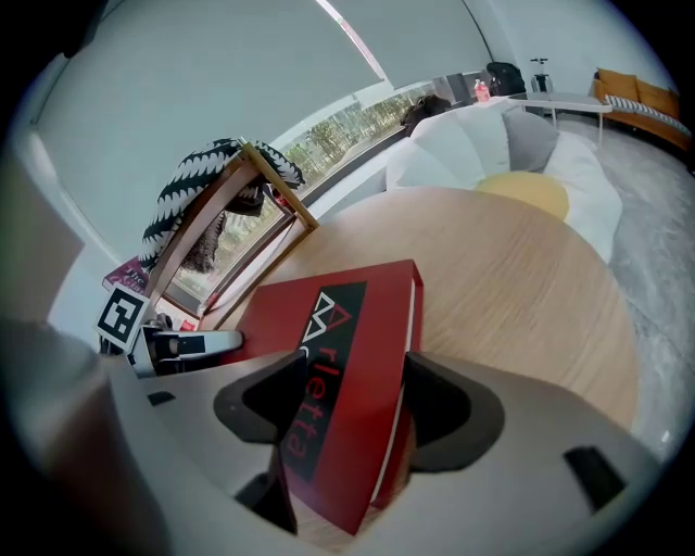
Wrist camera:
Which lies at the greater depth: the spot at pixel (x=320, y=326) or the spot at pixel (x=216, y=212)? The spot at pixel (x=216, y=212), by depth.
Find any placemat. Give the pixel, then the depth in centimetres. I don't see the placemat anywhere in the frame.
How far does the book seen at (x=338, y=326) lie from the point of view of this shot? It's roughly 10.2 centimetres from the lens.
